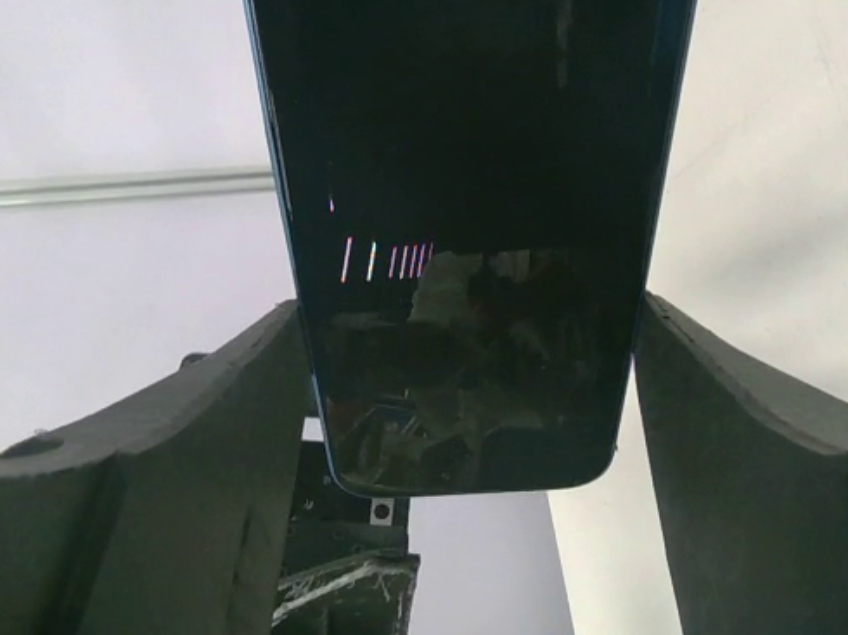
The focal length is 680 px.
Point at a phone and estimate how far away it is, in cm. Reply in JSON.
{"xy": [469, 12], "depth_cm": 10.8}
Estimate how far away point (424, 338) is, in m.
0.14
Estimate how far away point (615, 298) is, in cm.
13.9
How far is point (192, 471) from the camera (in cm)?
8.3
